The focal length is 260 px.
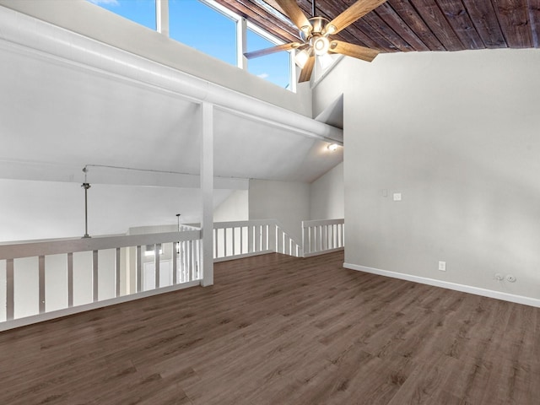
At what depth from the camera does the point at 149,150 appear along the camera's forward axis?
167 inches

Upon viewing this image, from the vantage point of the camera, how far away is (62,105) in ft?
10.1

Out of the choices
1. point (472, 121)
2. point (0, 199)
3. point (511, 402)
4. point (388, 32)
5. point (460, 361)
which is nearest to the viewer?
point (511, 402)

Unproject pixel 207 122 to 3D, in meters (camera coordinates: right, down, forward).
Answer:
(-0.86, -1.10, 3.62)

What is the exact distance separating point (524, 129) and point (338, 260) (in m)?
3.20

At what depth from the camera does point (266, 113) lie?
14.4ft

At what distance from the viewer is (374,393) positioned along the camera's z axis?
1.57m

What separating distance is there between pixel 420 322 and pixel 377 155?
2.51 metres

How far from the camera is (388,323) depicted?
2469mm

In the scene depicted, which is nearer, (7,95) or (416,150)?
(7,95)

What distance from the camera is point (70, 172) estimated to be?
4059 millimetres

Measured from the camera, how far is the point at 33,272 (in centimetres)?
571

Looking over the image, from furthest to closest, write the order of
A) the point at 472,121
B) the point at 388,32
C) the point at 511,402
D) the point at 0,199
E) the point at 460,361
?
1. the point at 0,199
2. the point at 472,121
3. the point at 388,32
4. the point at 460,361
5. the point at 511,402

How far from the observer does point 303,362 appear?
1.86 meters

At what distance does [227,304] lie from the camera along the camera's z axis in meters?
2.95

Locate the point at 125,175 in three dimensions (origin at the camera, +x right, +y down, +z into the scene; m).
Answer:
(-2.49, -0.47, 4.52)

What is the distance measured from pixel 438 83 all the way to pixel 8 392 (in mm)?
5100

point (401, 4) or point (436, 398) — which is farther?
point (401, 4)

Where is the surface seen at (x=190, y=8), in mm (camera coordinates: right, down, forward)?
(-1238, -3007, 4082)

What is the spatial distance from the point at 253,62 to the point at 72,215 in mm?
4439

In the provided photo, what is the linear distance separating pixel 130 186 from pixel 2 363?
3347mm

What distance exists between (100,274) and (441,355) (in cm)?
715

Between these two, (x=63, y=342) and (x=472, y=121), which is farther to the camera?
(x=472, y=121)
